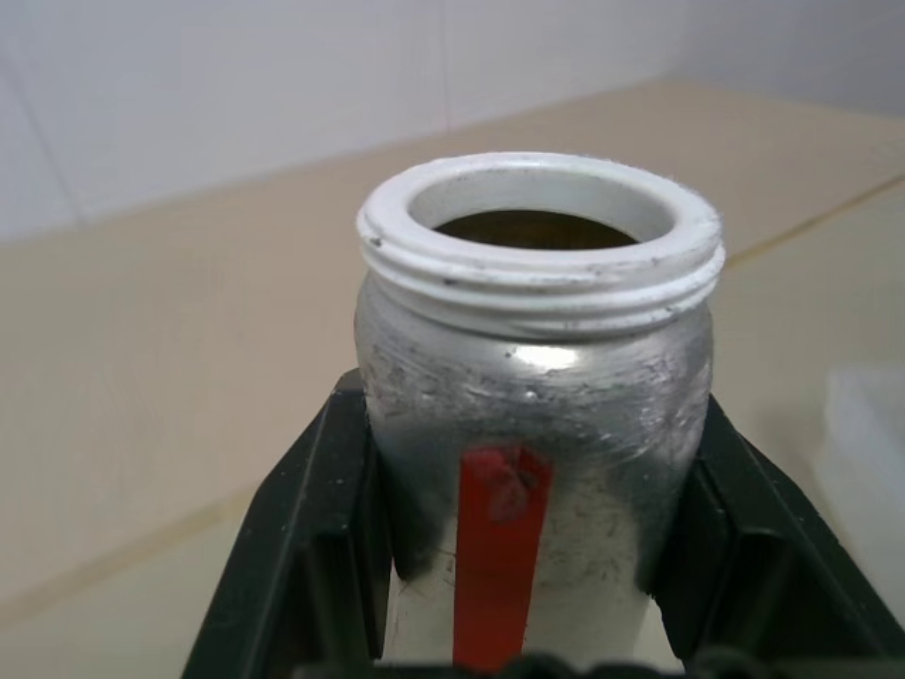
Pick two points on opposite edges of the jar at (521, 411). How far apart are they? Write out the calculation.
Actual size ≈ 3.8 cm
Endpoints: (368, 407), (703, 416)
Size in the image = √((703 - 368)² + (416 - 407)²) = 335 px
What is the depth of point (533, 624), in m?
0.07
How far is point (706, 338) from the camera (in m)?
0.06
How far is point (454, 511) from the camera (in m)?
0.06
